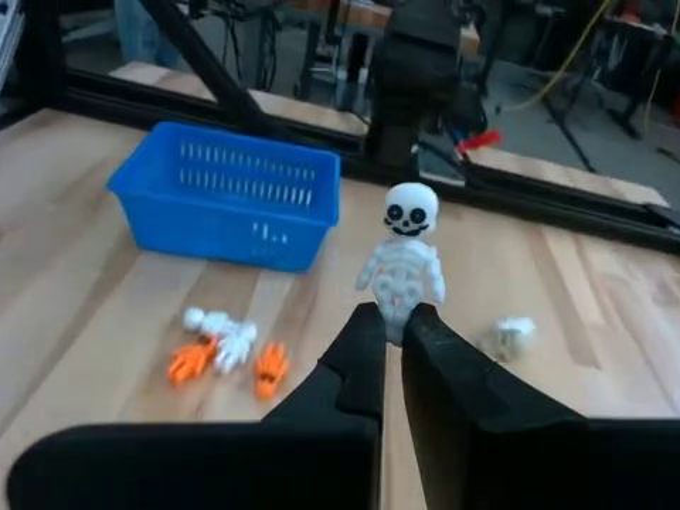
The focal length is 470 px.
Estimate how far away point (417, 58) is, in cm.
40.9
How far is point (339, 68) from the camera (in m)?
2.66
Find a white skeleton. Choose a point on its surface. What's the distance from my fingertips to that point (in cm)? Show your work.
Where the fingertips would meet: at (405, 332), depth ≈ 10.9 cm
White skeleton: at (405, 257), depth ≈ 10.8 cm
Ahead = object depth − fingertip depth = 10.8 − 10.9 = -0.1 cm
Right of the fingertips ≈ 0.0 cm
Down from the fingertips ≈ -1.8 cm
Total distance = √(ahead² + right² + down²) = √((-0.1)² + 0.0² + (-1.8)²) = 1.8 cm
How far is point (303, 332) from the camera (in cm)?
31.0
